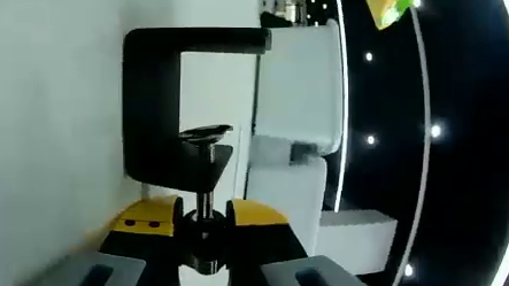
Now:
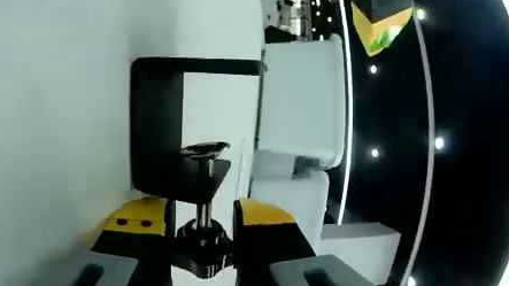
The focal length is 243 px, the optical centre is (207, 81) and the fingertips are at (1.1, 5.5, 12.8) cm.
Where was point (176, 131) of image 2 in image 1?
[173, 115]
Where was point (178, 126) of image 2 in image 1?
[176, 111]
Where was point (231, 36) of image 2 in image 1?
[229, 14]
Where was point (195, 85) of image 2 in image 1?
[193, 68]
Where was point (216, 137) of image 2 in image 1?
[217, 120]
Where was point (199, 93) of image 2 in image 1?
[197, 77]
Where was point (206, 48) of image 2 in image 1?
[204, 23]
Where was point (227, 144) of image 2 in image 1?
[229, 127]
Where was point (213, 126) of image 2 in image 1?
[210, 112]
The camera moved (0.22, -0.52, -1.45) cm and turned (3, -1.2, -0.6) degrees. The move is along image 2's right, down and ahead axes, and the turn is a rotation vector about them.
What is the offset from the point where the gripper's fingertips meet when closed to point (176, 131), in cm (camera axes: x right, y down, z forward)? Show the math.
Match in image 1: (173, 115)
Lens distortion: small
With the camera's turn undone = (173, 115) rotated by (-3, 1.2, 0.6) degrees = (177, 128)
Parallax in y = 128 - 131 = -3 px, too small to triangulate
Depth by eye: about 13.3 cm
Right of the camera = (x - centre x) * depth / focal length = (176 - 207) * 13.3 / 243 = -1.7 cm
Down from the camera = (y - centre y) * depth / focal length = (131 - 81) * 13.3 / 243 = 2.7 cm
From the fingertips = (right, down, depth) - fingertips = (-1.7, 2.7, 13.3) - (1.1, 5.5, 12.8) = (-2.8, -2.8, 0.5) cm
Between the fingers? no
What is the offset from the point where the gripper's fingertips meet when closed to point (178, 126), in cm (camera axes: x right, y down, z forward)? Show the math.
Match in image 1: (176, 111)
Lens distortion: small
With the camera's turn undone = (176, 111) rotated by (-3, 1.2, 0.6) degrees = (181, 124)
Parallax in x = 181 - 178 = 3 px, too small to triangulate
Depth by eye: about 13.6 cm
Right of the camera = (x - centre x) * depth / focal length = (178 - 207) * 13.6 / 243 = -1.6 cm
Down from the camera = (y - centre y) * depth / focal length = (126 - 81) * 13.6 / 243 = 2.5 cm
From the fingertips = (right, down, depth) - fingertips = (-1.6, 2.5, 13.6) - (1.1, 5.5, 12.8) = (-2.7, -3.0, 0.8) cm
Between the fingers? no
